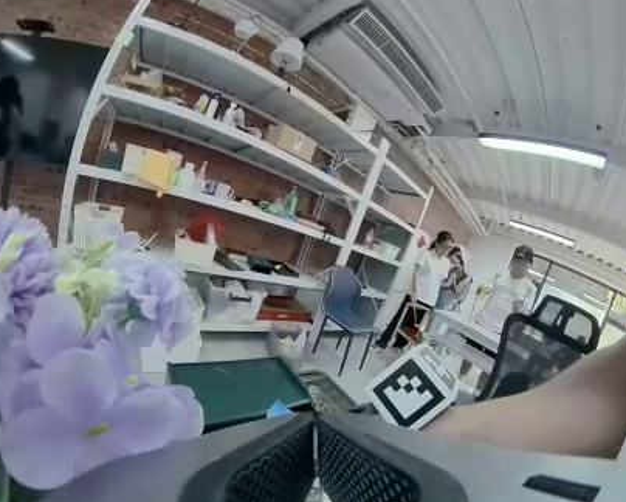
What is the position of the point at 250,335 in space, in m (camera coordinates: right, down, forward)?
(-0.543, 0.707, 1.869)

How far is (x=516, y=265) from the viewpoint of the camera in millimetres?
1742

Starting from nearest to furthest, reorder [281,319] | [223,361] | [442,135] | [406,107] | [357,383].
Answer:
[223,361], [357,383], [281,319], [406,107], [442,135]

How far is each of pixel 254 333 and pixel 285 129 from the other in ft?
5.217

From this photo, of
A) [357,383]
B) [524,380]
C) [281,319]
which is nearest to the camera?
[524,380]

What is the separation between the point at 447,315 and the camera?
5.515ft

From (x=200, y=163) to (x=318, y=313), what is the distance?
1.608m

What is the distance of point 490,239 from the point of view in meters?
4.795

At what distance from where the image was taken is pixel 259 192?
6.947 ft

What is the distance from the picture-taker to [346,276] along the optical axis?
2.038 m

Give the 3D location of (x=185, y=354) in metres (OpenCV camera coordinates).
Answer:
(-0.755, 0.573, 1.178)

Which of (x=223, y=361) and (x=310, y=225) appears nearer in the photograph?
(x=223, y=361)

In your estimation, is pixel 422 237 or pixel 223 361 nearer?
pixel 223 361

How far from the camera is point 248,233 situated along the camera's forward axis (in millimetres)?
2163

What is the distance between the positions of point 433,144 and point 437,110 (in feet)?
4.108

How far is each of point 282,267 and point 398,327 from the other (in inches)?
52.25

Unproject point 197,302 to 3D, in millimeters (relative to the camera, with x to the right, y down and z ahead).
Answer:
(-799, 335, 1495)

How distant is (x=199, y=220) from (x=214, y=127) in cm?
59.5

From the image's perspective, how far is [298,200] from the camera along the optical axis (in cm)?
235.4

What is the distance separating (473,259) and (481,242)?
455 mm

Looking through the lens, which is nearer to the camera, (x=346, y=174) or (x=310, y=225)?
(x=310, y=225)

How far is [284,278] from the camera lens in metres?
1.776

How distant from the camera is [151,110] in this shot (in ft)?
3.666
